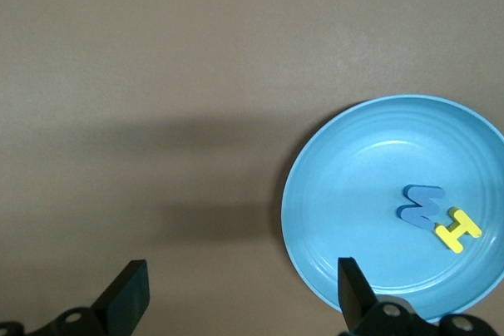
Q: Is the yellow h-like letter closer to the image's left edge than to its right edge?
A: no
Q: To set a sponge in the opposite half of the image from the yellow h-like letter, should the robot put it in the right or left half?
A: left
